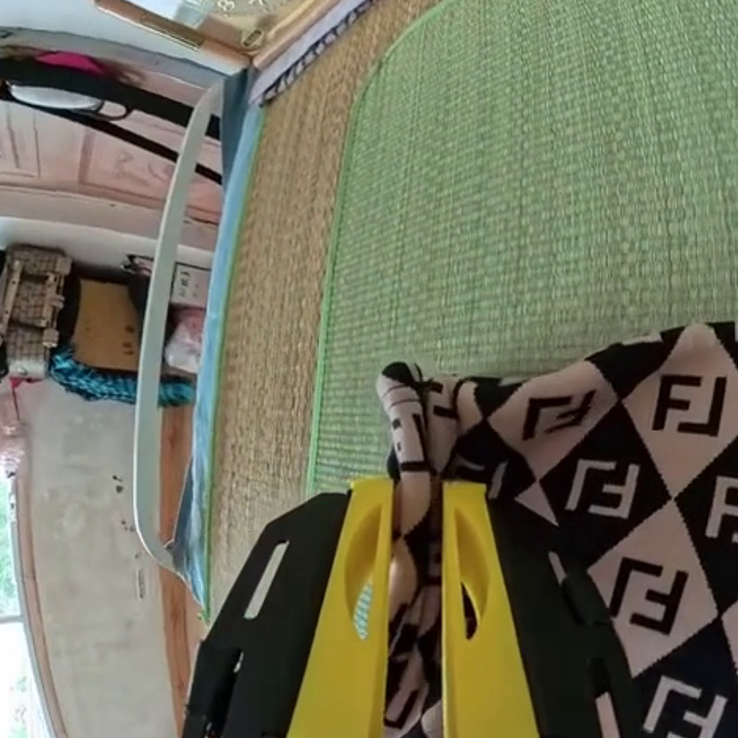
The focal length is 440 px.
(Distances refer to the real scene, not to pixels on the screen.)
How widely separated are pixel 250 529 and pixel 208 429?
0.211 m

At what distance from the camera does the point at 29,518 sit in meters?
2.098

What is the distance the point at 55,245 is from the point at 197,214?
2.260 ft

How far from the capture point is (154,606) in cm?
246.1

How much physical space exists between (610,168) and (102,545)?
3.014m

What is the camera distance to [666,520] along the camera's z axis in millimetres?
148

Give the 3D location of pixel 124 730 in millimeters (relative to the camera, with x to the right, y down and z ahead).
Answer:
(-1905, 2433, 2173)

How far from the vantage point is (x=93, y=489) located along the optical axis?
2350 millimetres

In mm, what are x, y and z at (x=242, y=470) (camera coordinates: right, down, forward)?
(-174, 131, 574)

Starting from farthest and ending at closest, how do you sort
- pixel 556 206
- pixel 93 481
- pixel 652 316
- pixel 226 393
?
pixel 93 481
pixel 226 393
pixel 556 206
pixel 652 316

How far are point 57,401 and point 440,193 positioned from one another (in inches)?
106.73

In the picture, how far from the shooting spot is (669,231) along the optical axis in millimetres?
204

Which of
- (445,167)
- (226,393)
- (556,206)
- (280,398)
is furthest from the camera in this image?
(226,393)

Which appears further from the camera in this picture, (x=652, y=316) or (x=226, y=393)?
(x=226, y=393)

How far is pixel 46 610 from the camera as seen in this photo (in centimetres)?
206.6

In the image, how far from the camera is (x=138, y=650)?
92.62 inches

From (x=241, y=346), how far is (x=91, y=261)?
1.802 meters

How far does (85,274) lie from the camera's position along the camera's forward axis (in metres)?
1.994

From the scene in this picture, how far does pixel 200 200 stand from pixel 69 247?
70.8 centimetres

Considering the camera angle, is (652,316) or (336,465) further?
(336,465)

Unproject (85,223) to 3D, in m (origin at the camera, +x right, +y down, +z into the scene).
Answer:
(-1.130, -0.645, 1.580)

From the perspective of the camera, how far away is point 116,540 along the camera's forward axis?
7.836 ft

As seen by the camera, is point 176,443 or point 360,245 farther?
point 176,443
